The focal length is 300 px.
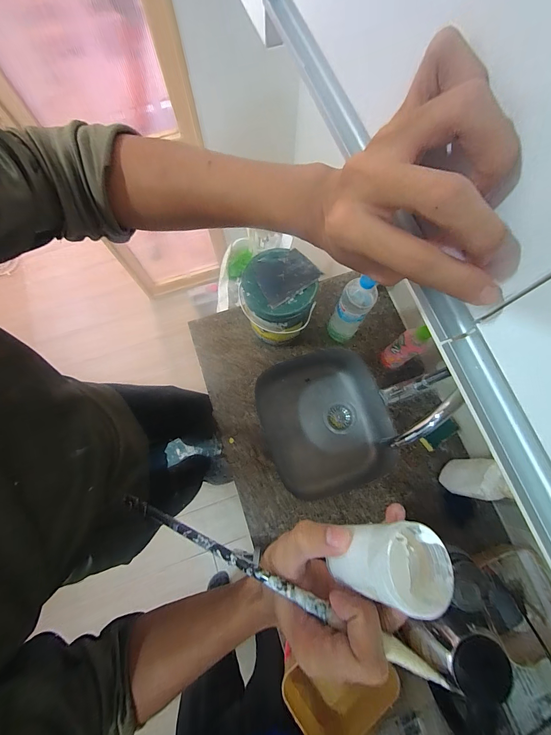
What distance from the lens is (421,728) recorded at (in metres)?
0.67

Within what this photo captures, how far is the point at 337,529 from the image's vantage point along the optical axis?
190 mm

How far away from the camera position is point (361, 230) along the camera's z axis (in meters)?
0.15

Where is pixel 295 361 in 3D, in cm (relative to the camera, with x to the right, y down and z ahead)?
(7.0, -2.3, 108.1)

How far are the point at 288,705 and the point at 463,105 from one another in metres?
0.94

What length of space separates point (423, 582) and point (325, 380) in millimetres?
946

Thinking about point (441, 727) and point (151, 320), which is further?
point (151, 320)

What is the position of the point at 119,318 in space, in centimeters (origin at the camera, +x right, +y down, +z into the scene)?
(-104.6, -32.7, 203.8)

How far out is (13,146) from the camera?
0.739 ft

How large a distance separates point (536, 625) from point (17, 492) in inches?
42.39

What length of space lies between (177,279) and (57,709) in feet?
6.90

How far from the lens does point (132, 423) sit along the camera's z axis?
0.58 meters

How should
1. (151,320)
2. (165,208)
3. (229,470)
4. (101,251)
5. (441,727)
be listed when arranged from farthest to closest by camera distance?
1. (101,251)
2. (151,320)
3. (229,470)
4. (441,727)
5. (165,208)

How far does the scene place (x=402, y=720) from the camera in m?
0.69

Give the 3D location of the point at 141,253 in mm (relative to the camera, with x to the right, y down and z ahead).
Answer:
(-991, -843, 2246)

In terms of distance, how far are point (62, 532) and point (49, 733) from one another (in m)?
0.16

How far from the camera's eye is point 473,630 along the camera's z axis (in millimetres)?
537

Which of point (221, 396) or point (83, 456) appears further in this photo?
point (221, 396)

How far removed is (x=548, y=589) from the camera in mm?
688

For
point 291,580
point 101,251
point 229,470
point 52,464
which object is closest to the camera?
point 291,580

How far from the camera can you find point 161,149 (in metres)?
0.25

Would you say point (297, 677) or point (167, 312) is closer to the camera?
point (297, 677)

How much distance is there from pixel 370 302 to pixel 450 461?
19.02 inches
